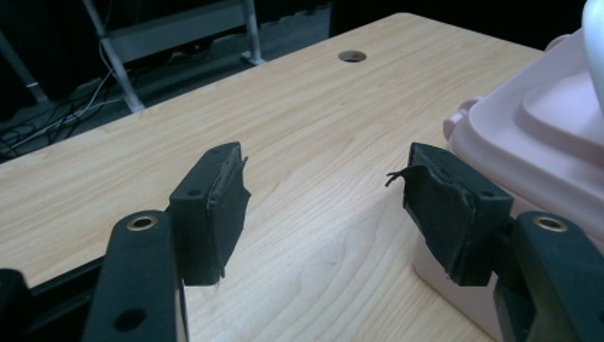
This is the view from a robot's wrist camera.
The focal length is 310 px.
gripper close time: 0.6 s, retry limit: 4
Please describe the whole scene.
Two black gripper jaws with worn, torn coverings are held open above a light wood-grain tabletop. A pale pink container sits on the right, with part of a smooth white object at the edge of the view above it. The background is dark, with a grey metal frame and some loose cables on the left.
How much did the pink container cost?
The photo can't tell us that.
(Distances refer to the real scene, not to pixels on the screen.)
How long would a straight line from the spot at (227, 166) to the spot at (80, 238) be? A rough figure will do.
11 inches
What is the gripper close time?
0.6 s
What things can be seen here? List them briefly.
Black gripper jaws, wooden table, pale pink container, metal frame, cables
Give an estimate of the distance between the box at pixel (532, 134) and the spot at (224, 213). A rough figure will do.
6 inches
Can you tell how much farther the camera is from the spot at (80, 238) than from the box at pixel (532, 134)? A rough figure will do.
5 inches
